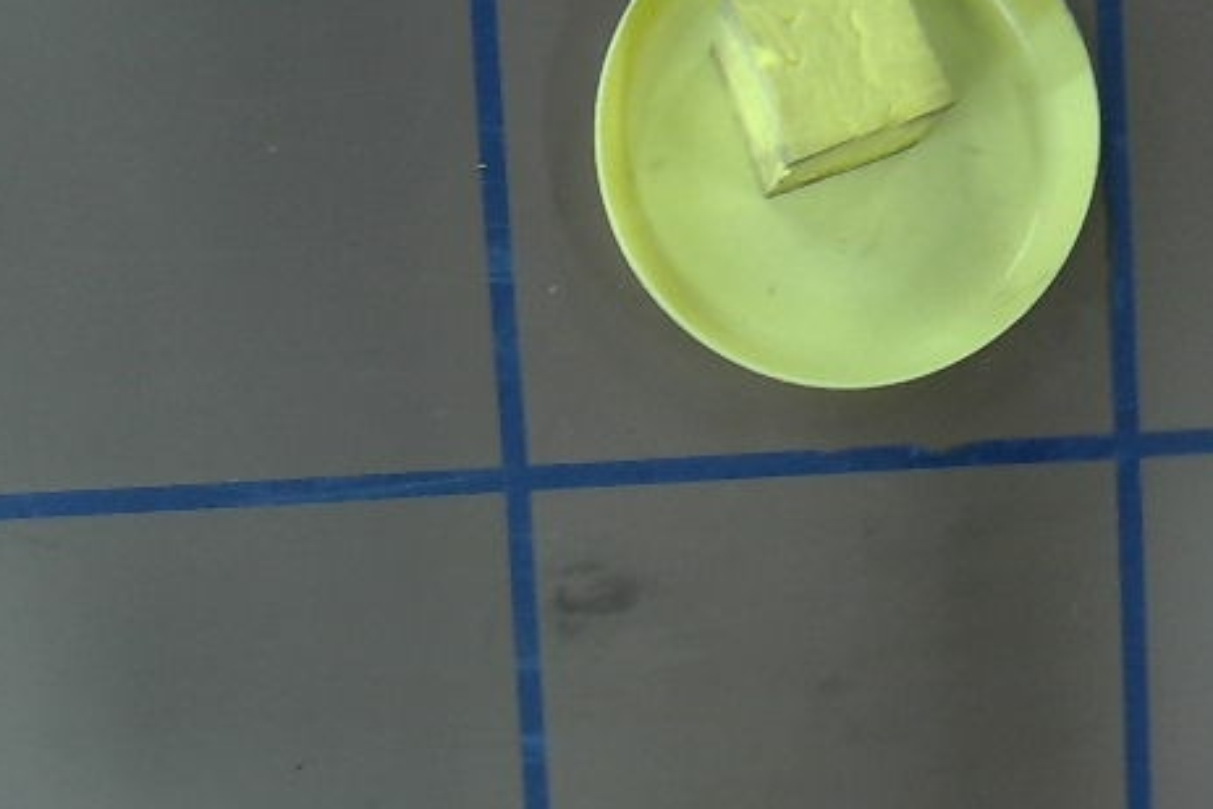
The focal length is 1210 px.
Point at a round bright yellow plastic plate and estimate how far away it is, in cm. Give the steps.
Position in the image: (873, 276)
Opposite edges: (596, 138), (1096, 138)
Span in the image = 1096 − 596 = 500 px
True span ≈ 18.3 cm
Distance = focal length × true span / span in the image = 1210 × 18.3 / 500 = 44.3 cm
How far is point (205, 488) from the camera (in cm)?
46.8
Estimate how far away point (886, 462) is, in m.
0.468
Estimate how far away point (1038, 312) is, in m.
0.464
